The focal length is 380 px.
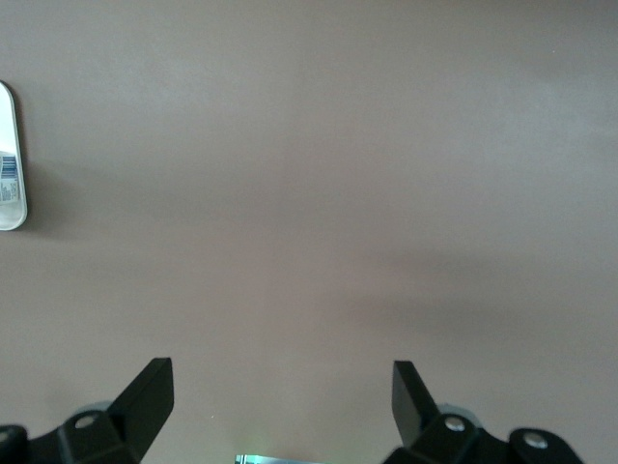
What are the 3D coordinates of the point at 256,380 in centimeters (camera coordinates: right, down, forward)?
(-9.4, 25.0, 63.6)

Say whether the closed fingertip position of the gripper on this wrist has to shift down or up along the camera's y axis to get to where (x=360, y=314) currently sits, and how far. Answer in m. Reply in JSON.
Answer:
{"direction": "down", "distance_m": 0.072}

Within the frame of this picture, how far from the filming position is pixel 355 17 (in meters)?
0.509

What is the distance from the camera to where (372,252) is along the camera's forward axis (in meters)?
0.586

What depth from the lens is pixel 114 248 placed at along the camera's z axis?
0.581 metres

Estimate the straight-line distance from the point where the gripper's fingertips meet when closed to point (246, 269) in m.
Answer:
0.436

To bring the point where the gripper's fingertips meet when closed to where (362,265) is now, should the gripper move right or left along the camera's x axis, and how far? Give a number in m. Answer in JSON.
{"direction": "right", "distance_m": 0.091}

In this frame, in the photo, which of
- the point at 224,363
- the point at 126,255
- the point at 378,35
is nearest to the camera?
the point at 378,35

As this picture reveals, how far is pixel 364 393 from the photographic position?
2.110ft

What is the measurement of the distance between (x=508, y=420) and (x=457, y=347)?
0.180 meters

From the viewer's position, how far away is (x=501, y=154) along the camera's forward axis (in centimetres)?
55.3

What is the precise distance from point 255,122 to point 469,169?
1.067ft

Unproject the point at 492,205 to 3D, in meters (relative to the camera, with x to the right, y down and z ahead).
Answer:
(0.278, -0.043, 0.570)

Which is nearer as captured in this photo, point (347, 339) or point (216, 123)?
point (216, 123)

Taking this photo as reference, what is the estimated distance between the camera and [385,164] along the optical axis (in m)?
0.555

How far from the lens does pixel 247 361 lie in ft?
2.057

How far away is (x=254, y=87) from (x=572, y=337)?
65.2 cm

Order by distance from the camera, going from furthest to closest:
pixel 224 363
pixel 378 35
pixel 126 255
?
pixel 224 363 > pixel 126 255 > pixel 378 35

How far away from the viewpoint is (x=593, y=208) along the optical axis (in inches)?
22.54

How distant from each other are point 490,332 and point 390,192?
29.2 cm

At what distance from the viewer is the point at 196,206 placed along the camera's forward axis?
0.567m

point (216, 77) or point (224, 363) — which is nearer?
point (216, 77)

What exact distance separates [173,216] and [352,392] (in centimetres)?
42.0

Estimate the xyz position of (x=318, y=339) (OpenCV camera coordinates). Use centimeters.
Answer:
(1.1, 17.6, 61.9)

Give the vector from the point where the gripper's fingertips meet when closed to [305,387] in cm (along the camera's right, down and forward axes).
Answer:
(0.1, 20.4, 47.6)

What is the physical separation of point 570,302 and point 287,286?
464 millimetres
